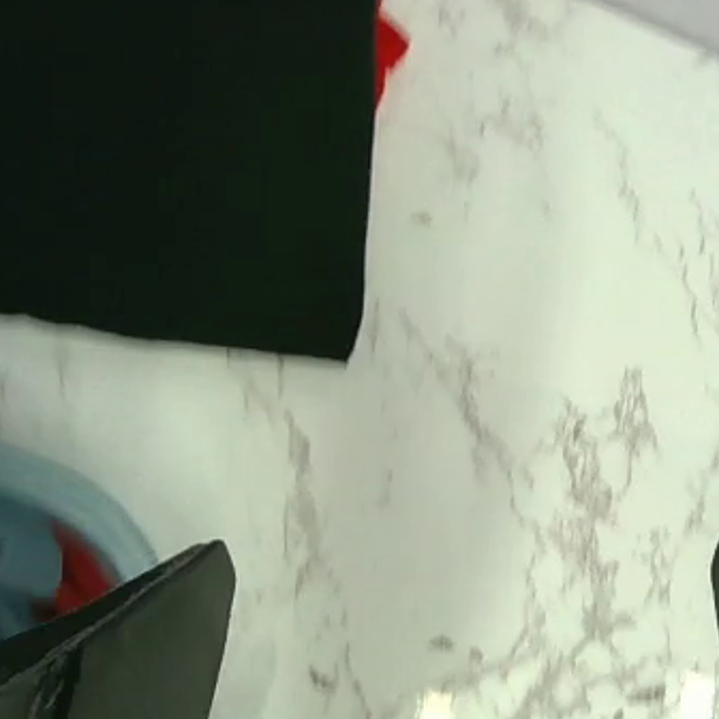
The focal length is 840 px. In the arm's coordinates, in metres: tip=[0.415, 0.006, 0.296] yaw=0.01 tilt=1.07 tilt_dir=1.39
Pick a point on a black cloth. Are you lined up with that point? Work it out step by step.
Black cloth: at (108, 135)
Where the gripper would land if lowered straight down: (286, 577)
Gap right in the picture ≈ -0.092 m
Gap up in the picture ≈ 0.201 m
Picture right, in the arm's axes = (cos(yaw), sin(yaw)) = (cos(0.01), sin(0.01)) = (1.000, 0.010)
Picture up, in the arm's axes = (-sin(yaw), cos(yaw)) = (-0.010, 1.000)
Move = gap right × picture right + gap up × picture up = -0.092 × (1.000, 0.010) + 0.201 × (-0.010, 1.000) = (-0.094, 0.200) m
New position = tip + move = (0.415, 0.006) + (-0.094, 0.200) = (0.321, 0.206) m
Length of the move = √((-0.094)² + 0.200²) = 0.221 m
Lined up (within 0.02 m)? 0.221 ≥ 0.02, so no
